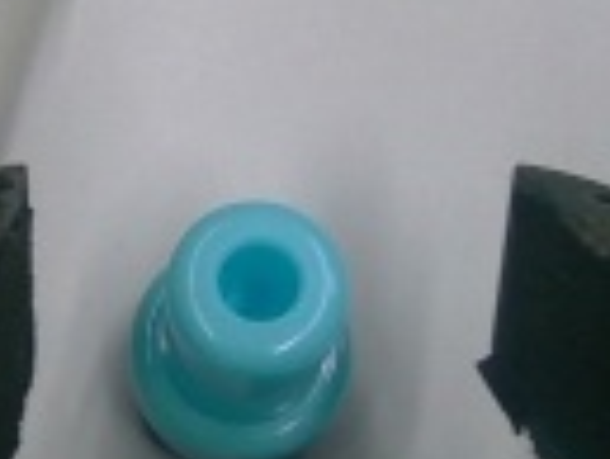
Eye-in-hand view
[INFO] the small blue flanged plug near (248, 361) depth: 0.097 m.
[INFO] pixel (385, 376) depth from viewpoint: 0.138 m.
[INFO] camera depth of pixel (224, 291): 0.103 m.
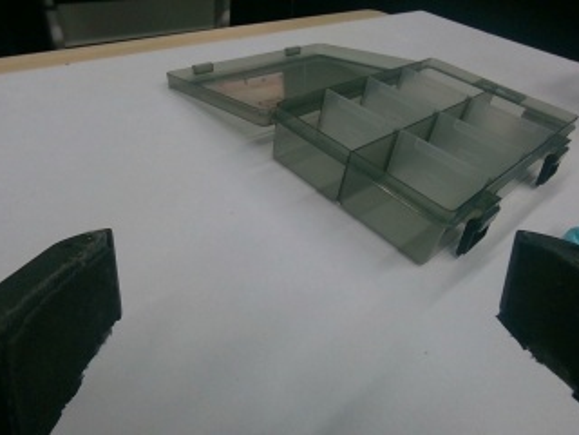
[INFO] pixel (379, 33) depth: 0.558 m.
[INFO] the box near (424, 154) depth from viewpoint: 0.243 m.
[INFO] camera depth of pixel (203, 417): 0.150 m.
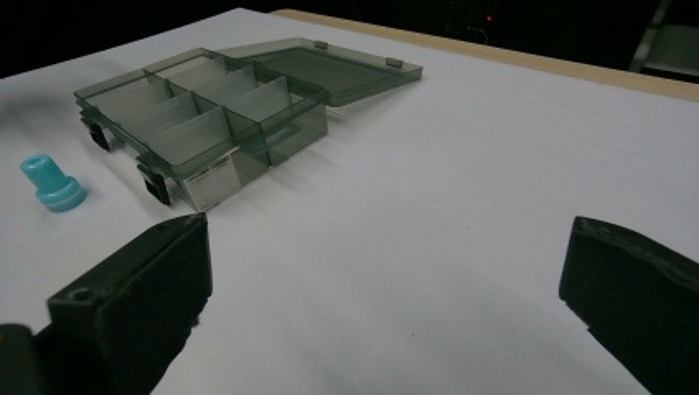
[INFO] pixel (658, 135) depth: 0.268 m.
[INFO] pixel (454, 135) depth from viewpoint: 0.293 m.
[INFO] camera depth of pixel (243, 198): 0.256 m.
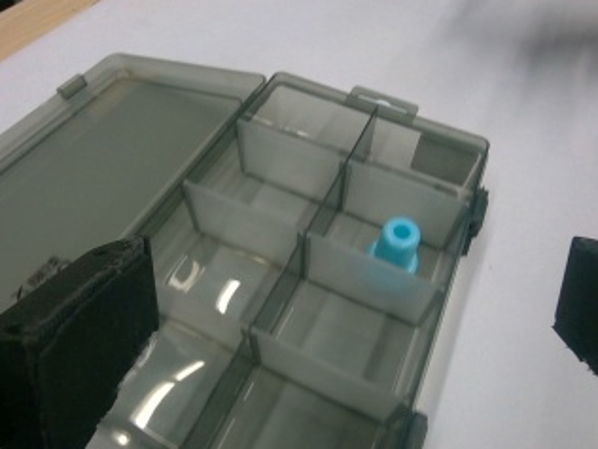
[INFO] the blue cylinder near (396, 243) depth: 0.182 m.
[INFO] pixel (347, 108) depth from viewpoint: 0.241 m.
[INFO] camera depth of pixel (205, 237): 0.226 m.
